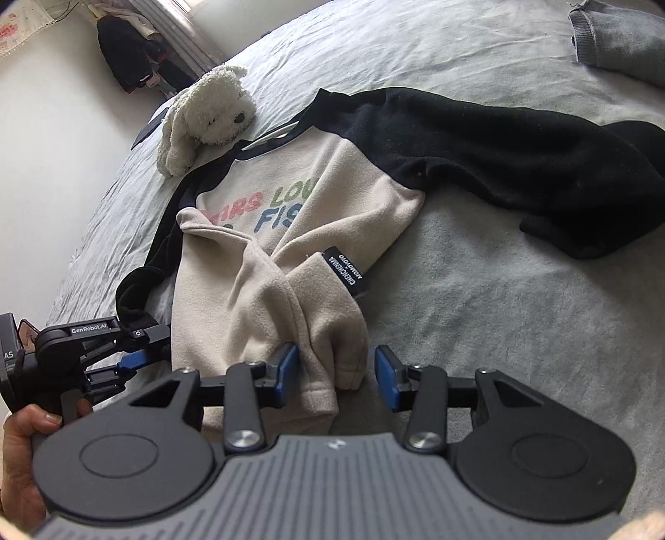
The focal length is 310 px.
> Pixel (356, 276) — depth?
Approximately 160 millimetres.
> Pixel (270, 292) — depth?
Approximately 151 millimetres.
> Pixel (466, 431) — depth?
Approximately 122 millimetres.
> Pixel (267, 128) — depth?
Approximately 417 millimetres.
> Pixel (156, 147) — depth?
Approximately 898 millimetres.
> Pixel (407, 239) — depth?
Approximately 201 millimetres.
